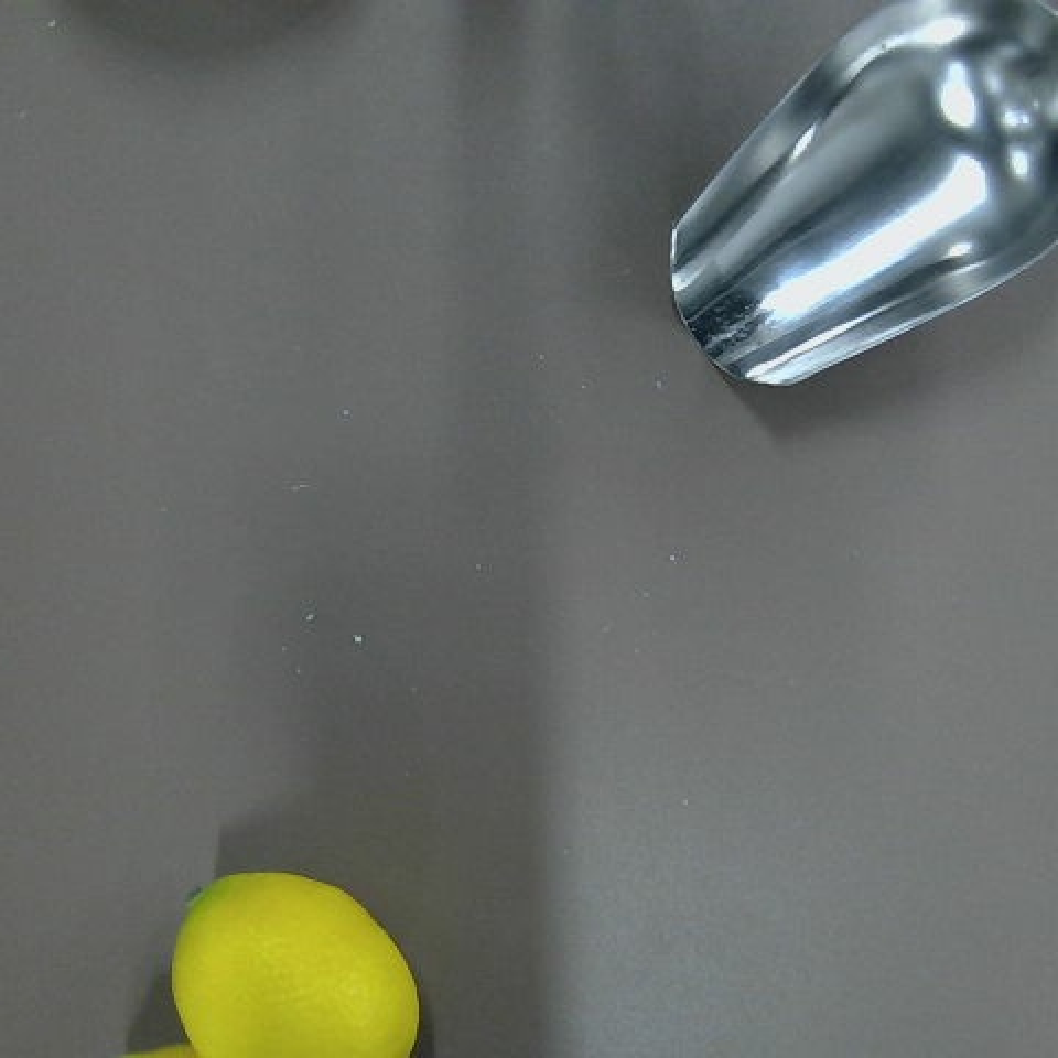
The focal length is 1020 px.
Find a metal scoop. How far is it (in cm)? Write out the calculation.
Position in the image: (898, 186)
Edge pixels: (822, 59), (1028, 265)
Span in the image = √((1028 − 822)² + (265 − 59)²) = 291 px
Actual span ≈ 9.6 cm
Distance = focal length × actual span ÷ span in the image = 1020 × 9.6 ÷ 291 = 33.6 cm
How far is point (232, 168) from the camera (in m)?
0.381
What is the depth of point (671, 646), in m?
0.365
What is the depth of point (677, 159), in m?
0.371
